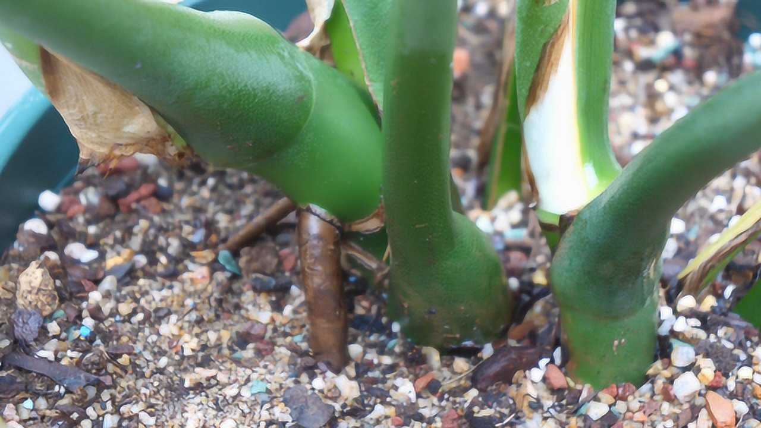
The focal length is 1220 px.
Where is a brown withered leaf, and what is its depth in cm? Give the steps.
Location: (102, 113)
Edges: (41, 65), (178, 159)
Size in the image = √((178 − 41)² + (159 − 65)²) = 166 px
Physical size ≈ 4.0 cm
Distance = focal length × physical size / size in the image = 1220 × 4.0 / 166 = 29.4 cm
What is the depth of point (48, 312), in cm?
34.1
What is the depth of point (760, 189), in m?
0.382
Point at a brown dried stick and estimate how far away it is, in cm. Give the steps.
Location: (323, 289)
Edges: (314, 214), (336, 371)
Size in the image = √((336 − 314)² + (371 − 214)²) = 159 px
Physical size ≈ 4.2 cm
Distance = focal length × physical size / size in the image = 1220 × 4.2 / 159 = 32.2 cm
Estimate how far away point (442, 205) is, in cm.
29.2
